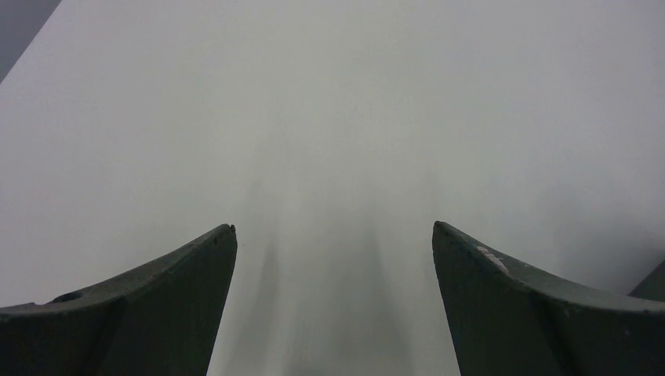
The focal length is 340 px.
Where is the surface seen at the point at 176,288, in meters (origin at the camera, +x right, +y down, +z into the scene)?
(-0.044, 0.027, 0.091)

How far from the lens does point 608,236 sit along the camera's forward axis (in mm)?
215

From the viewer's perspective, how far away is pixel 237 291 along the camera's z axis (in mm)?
193

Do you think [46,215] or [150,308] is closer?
[150,308]

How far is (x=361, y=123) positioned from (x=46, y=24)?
292 millimetres

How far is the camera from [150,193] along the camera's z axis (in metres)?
0.220

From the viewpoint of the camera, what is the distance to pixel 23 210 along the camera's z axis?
21.2 centimetres

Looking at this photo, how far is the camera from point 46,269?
19.5 cm

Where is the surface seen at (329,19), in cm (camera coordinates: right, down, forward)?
(-0.7, -15.5, 30.9)

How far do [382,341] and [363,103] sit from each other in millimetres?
169

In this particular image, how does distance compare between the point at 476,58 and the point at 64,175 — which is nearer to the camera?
the point at 64,175

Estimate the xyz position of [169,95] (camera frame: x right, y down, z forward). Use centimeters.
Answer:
(-13.0, -7.3, 26.1)

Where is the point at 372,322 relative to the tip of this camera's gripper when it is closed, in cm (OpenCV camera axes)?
(2.1, 5.5, 3.8)

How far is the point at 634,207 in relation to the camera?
22.6 cm

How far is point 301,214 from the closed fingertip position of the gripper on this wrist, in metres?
0.071

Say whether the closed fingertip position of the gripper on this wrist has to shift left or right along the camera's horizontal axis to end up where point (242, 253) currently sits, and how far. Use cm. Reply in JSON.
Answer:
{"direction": "left", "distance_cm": 5.5}

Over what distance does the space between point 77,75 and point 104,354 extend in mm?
289

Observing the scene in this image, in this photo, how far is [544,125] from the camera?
25.7 centimetres

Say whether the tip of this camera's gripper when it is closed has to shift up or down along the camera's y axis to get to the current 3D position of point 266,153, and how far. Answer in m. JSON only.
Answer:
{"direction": "up", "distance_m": 0.044}

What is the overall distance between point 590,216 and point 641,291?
0.163 feet

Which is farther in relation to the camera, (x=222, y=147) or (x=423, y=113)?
(x=423, y=113)

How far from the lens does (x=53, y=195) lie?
0.217 m

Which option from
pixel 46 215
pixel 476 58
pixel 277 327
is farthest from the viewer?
pixel 476 58

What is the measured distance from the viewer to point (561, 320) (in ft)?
0.214

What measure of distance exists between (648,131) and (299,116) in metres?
0.267

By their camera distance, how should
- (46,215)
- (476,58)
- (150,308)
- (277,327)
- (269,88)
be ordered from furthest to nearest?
(476,58)
(269,88)
(46,215)
(277,327)
(150,308)

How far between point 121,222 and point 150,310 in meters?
0.160
